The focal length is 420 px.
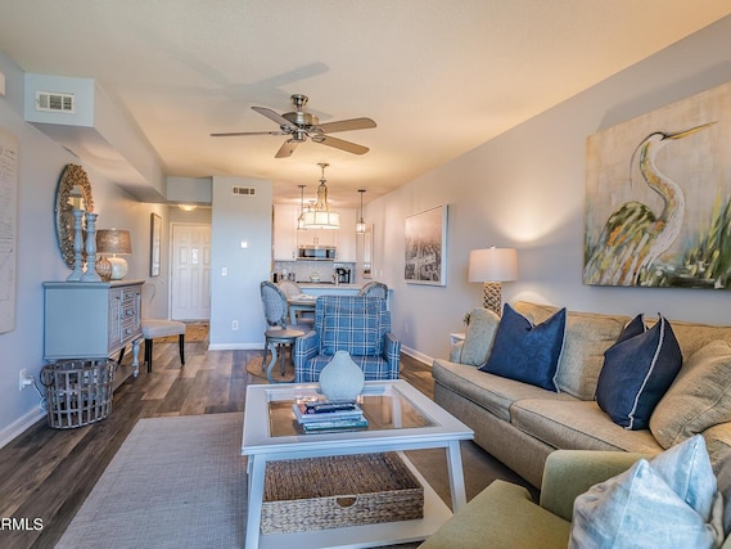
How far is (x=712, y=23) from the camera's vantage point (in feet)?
6.95

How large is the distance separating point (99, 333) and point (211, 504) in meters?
1.77

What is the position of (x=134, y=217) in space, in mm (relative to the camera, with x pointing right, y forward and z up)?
(-3030, 5331, 739)

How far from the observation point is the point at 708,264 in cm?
210

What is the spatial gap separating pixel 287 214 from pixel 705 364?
7.08 metres

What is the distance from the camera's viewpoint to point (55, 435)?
8.73ft

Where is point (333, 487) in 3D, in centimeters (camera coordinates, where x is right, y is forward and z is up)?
(-15, 186, -96)

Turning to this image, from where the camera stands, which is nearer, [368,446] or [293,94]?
[368,446]

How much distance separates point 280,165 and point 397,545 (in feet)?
13.8

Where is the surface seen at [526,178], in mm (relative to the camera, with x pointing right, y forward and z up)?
(1316, 3460, 792)

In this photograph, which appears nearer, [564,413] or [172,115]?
[564,413]

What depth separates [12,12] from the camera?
2007 millimetres

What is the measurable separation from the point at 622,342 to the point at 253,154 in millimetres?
3824

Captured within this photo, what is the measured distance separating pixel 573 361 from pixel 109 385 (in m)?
3.18

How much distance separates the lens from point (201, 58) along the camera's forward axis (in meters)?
2.41

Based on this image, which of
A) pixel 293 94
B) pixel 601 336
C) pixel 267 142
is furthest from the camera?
pixel 267 142

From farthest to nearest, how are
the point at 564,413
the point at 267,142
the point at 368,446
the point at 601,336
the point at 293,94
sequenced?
the point at 267,142
the point at 293,94
the point at 601,336
the point at 564,413
the point at 368,446

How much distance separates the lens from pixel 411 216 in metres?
5.68

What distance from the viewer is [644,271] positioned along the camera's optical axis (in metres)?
2.43

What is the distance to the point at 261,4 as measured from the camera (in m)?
1.94

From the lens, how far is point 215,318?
5.71 meters

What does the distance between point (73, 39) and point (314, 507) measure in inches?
107

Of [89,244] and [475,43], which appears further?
[89,244]
